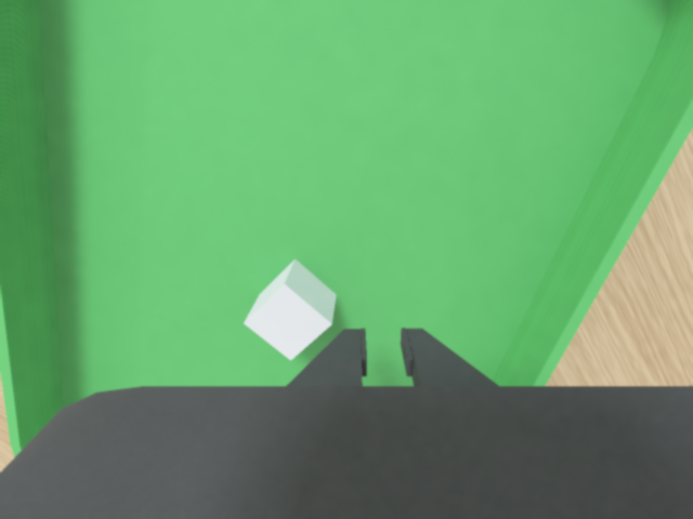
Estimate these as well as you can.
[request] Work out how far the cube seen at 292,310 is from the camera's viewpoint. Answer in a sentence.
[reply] The depth is 0.150 metres.
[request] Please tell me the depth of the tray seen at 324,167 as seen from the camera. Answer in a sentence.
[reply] It's 0.153 metres away.
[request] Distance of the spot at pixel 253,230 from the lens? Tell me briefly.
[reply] 0.165 metres from the camera.
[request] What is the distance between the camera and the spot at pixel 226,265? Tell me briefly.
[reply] Maybe 0.172 metres.
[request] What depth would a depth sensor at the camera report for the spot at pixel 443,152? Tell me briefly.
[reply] Somewhere near 0.149 metres.
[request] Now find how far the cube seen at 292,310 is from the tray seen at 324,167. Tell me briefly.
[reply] approx 0.059 metres
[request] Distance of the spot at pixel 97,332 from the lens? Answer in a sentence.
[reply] It's roughly 0.189 metres from the lens.
